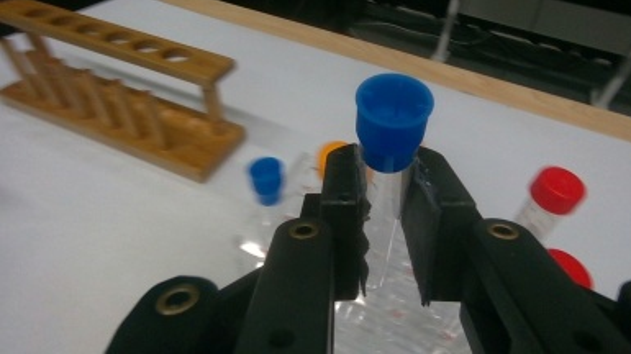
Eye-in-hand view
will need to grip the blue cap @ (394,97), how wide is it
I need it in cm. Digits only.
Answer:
1.2
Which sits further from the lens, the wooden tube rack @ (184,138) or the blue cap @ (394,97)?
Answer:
wooden tube rack
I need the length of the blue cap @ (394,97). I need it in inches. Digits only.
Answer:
0.8
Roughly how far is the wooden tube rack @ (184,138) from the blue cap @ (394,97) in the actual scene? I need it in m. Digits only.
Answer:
0.297
